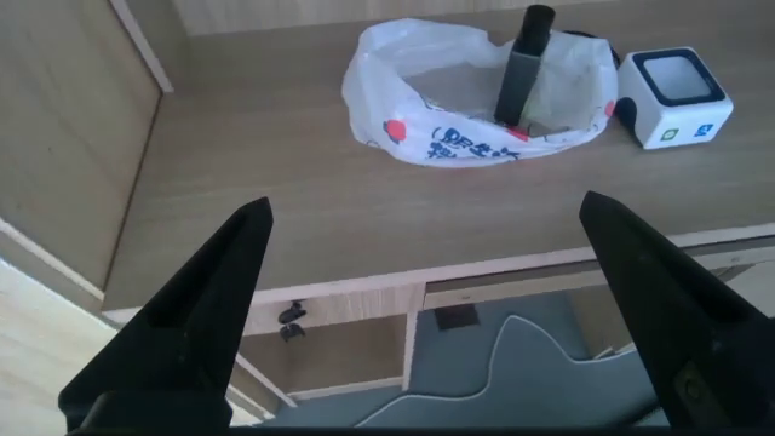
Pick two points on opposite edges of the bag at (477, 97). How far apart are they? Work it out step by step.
Actual span ≈ 30.2 cm
Edge pixels: (343, 86), (613, 109)
Apparent span = √((613 − 343)² + (109 − 86)²) = 271 px
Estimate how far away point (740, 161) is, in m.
0.49
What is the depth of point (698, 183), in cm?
46.1
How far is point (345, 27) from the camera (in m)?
0.63
